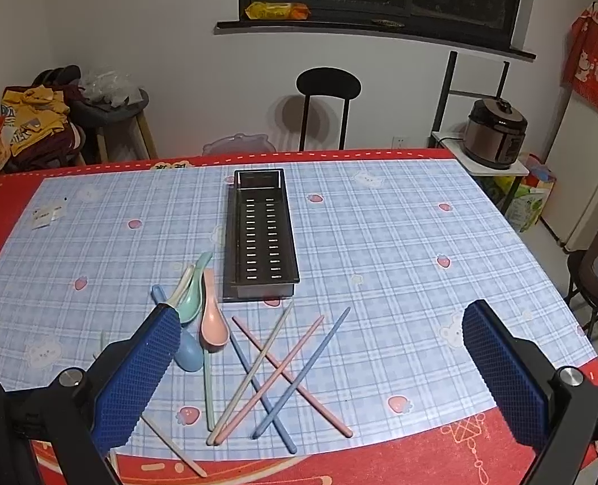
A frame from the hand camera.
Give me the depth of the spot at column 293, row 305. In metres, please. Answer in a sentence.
The z-distance from the camera to the spot at column 293, row 305 is 0.51 m.
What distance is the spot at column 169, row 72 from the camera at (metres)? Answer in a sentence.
The scene depth at the spot at column 169, row 72 is 1.26 m.
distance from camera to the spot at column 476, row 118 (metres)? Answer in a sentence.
From the viewpoint of this photo, the spot at column 476, row 118 is 1.32 m away.
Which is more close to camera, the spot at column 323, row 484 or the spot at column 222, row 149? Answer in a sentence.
From the camera's viewpoint, the closer of the spot at column 323, row 484 and the spot at column 222, row 149 is the spot at column 323, row 484.
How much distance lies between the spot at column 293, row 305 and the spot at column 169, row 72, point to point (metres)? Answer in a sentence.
Going straight from the spot at column 293, row 305 to the spot at column 169, row 72 covers 1.22 m.
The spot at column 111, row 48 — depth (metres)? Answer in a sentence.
The z-distance from the camera to the spot at column 111, row 48 is 1.13 m.
